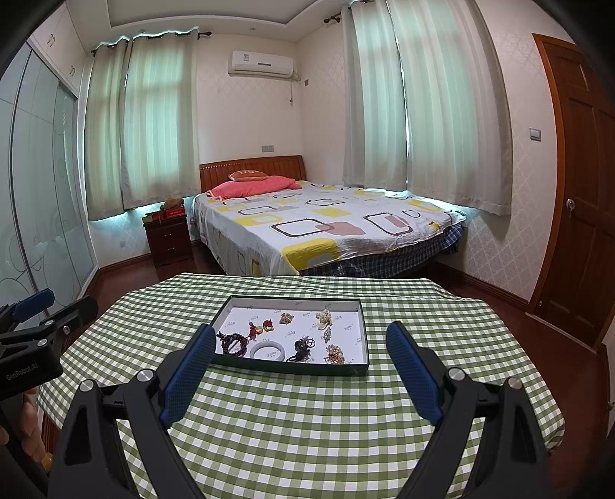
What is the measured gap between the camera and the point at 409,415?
0.288 m

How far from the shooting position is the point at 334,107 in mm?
2237

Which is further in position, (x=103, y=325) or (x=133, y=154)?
(x=133, y=154)

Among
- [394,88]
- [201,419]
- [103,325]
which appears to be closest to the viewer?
[201,419]

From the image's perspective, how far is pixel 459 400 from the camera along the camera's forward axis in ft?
0.183

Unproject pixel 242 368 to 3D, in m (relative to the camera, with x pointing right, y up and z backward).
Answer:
(-0.108, -0.201, -0.412)

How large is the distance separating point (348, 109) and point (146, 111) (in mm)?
2155

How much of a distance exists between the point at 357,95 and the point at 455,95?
102.1 cm

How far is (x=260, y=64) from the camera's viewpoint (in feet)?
6.961

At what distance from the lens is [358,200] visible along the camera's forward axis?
167.1 centimetres

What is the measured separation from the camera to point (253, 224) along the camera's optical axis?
110.5 cm

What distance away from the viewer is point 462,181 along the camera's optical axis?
1287 millimetres

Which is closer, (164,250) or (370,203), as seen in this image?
(370,203)

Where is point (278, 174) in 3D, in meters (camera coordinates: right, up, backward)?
(-0.268, 1.170, -2.904)

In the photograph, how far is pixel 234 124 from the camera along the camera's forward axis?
243.1cm

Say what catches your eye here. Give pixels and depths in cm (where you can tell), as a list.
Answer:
- golden brooch (334, 354): 42.6 cm
- shallow dark-rimmed tray (292, 367): 38.8 cm
- pale bangle (267, 350)
- green checked tablecloth (308, 422): 30.3 cm
- dark bead bracelet (231, 342)

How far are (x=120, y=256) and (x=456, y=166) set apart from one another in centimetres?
334.2

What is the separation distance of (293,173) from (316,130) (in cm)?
67.7
